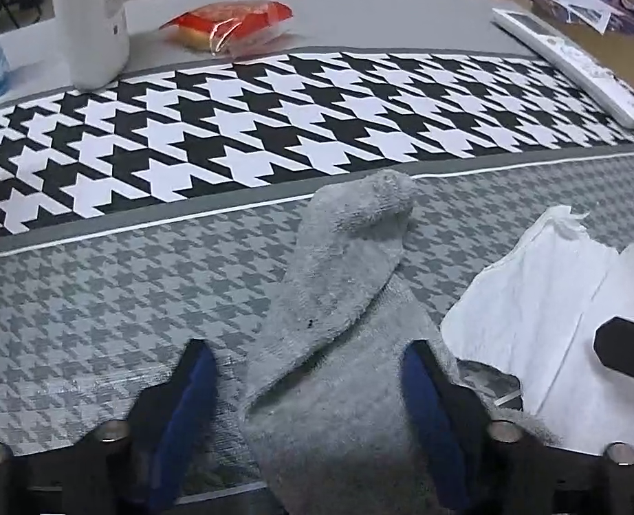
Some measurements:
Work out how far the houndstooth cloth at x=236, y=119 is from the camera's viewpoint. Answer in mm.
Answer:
I'd estimate 206 millimetres.
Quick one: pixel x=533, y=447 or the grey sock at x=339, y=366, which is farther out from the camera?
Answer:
The grey sock at x=339, y=366 is the more distant one.
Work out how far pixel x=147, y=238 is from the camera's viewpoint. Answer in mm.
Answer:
Roughly 155 millimetres from the viewpoint.
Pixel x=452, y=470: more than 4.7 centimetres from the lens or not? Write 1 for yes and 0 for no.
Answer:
1
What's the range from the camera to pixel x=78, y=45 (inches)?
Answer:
Roughly 7.5 inches from the viewpoint.
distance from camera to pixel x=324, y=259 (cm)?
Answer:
Somewhere near 14.1 centimetres.
